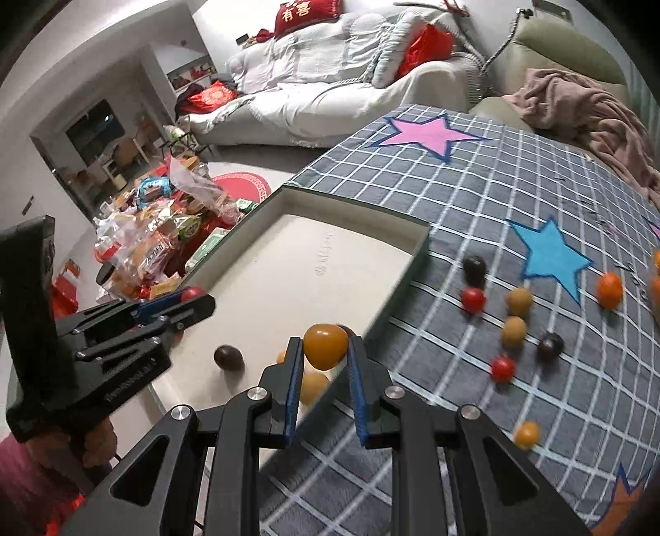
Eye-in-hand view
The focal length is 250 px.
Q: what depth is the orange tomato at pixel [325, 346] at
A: roughly 11.4 cm
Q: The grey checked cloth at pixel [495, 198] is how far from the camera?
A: roughly 26.5 cm
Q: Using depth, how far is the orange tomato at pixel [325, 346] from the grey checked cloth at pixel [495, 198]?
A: roughly 30.4 cm
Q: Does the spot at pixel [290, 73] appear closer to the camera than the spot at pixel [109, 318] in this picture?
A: nope
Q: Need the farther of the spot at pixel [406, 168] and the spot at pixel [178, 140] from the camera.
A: the spot at pixel [178, 140]
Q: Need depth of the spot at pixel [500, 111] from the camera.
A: roughly 53.6 cm
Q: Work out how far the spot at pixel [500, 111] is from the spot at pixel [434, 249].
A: roughly 76.2 cm
